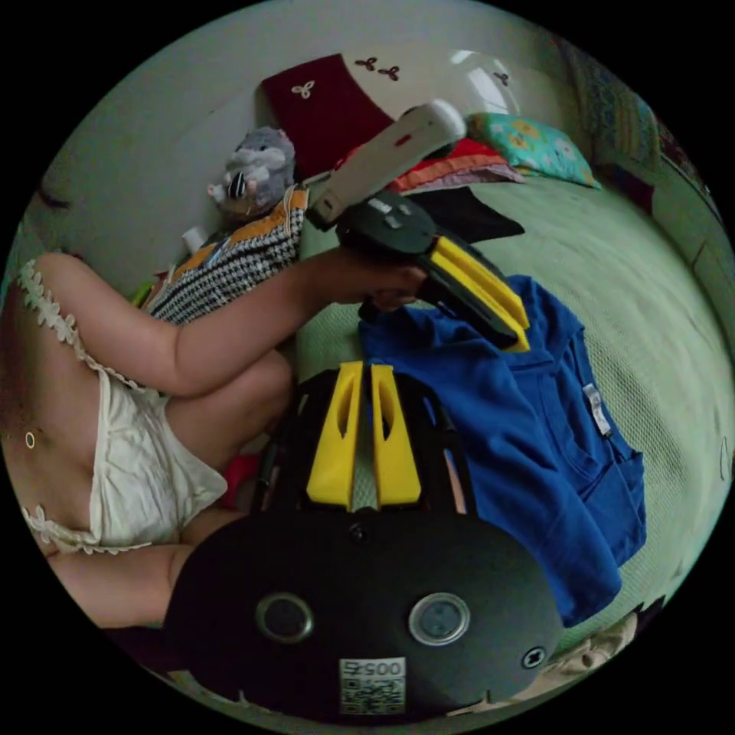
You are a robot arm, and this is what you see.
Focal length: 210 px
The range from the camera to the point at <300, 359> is 412 millimeters.
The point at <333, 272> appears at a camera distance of 201 millimeters.
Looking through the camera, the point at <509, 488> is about 196 millimeters away.
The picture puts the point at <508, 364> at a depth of 263 millimeters.
